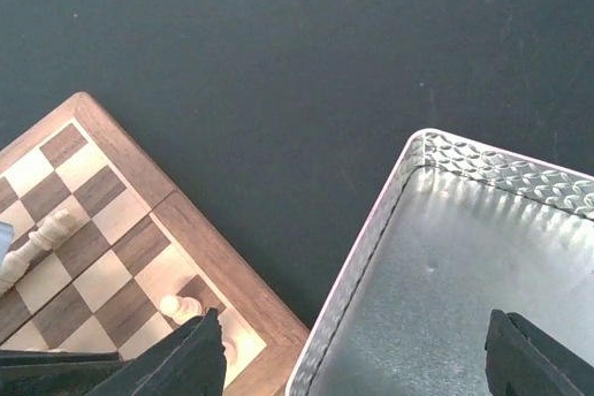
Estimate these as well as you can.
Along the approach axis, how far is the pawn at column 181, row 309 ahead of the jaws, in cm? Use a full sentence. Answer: The fingertips would come level with the pawn at column 181, row 309 after a forward move of 11.6 cm.
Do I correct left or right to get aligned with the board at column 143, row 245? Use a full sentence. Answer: Relative to the gripper, the board at column 143, row 245 is on the left.
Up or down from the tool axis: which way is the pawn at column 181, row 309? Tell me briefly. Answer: Move down.
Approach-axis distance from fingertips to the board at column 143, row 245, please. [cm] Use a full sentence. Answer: Looking down the gripper's axis, the fingertips are behind the board at column 143, row 245 by 16.7 cm.
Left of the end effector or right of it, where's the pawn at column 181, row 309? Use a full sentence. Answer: The side of the gripper that the pawn at column 181, row 309 is on is the left.
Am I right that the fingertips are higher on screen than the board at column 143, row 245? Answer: No.
